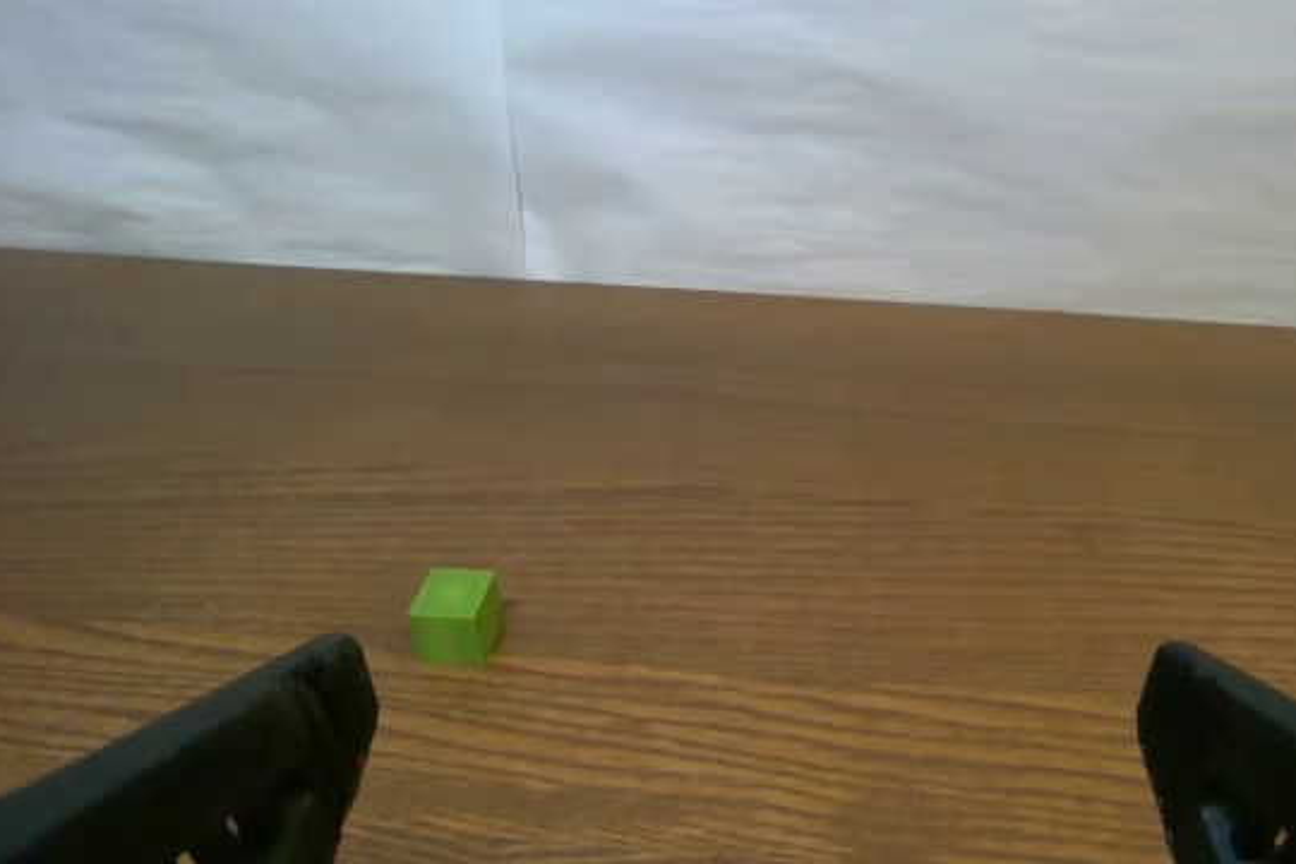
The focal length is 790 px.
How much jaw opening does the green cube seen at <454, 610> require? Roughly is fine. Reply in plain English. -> The physical width of the green cube seen at <454, 610> comes out to 0.03 meters.
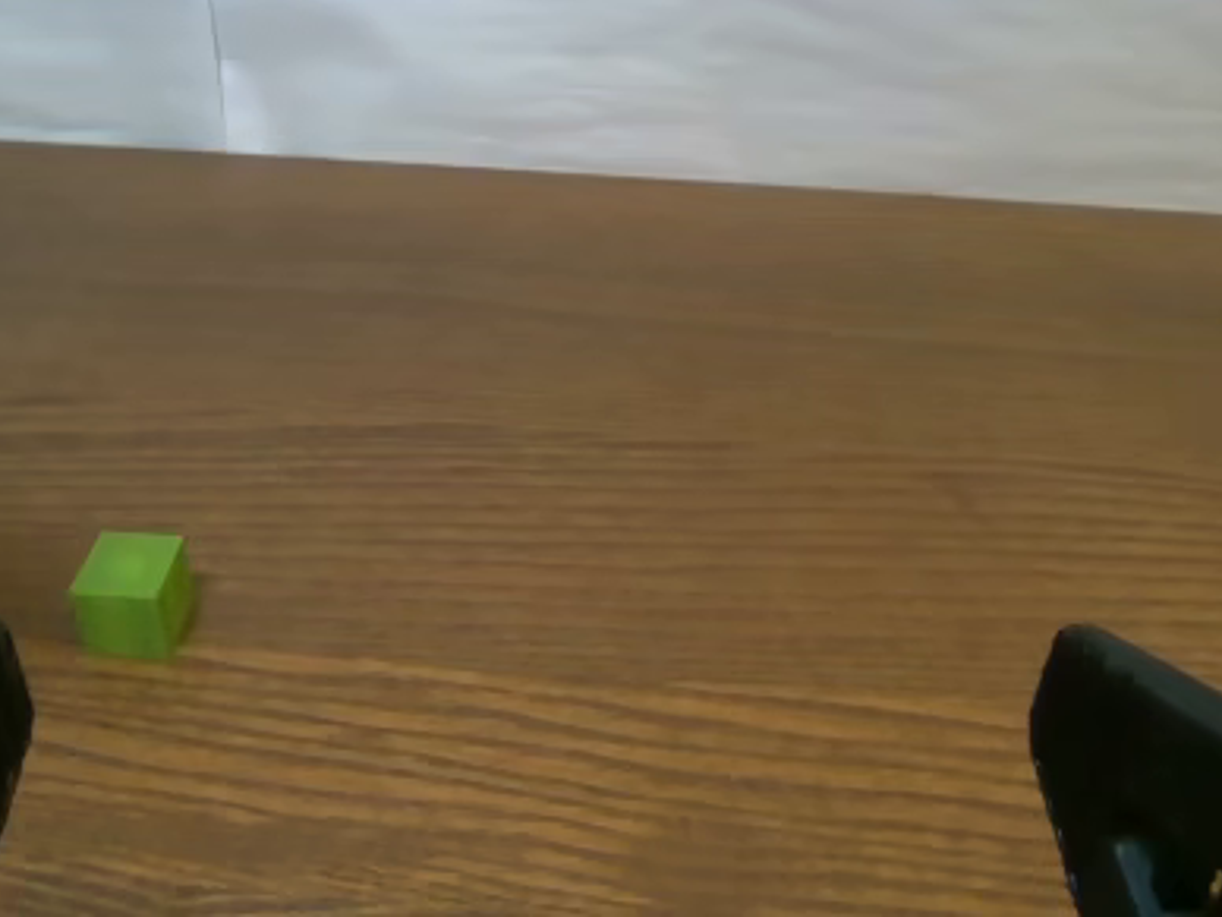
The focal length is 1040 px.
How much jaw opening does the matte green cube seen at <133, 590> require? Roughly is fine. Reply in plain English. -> The physical width of the matte green cube seen at <133, 590> comes out to 0.04 meters.
